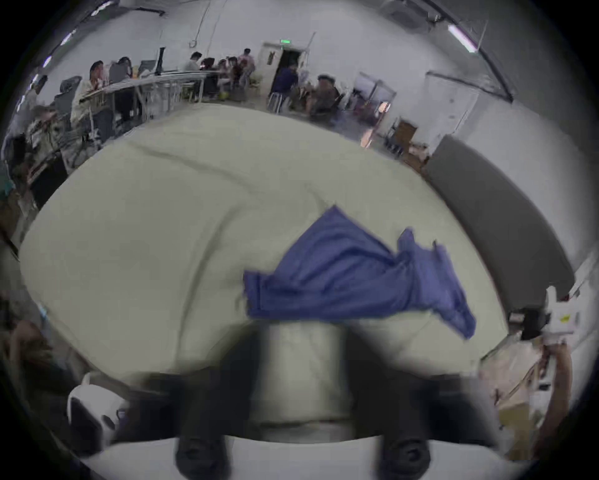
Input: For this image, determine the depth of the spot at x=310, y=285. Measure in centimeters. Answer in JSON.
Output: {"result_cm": 29.4}
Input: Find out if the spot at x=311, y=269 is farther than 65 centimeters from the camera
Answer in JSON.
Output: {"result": false}
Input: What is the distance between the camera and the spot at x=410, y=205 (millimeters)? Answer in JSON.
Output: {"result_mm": 726}
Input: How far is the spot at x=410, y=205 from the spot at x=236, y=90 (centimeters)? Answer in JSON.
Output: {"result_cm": 457.5}
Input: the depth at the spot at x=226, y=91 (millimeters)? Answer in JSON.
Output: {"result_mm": 2936}
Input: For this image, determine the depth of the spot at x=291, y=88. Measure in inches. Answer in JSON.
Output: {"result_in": 107.8}
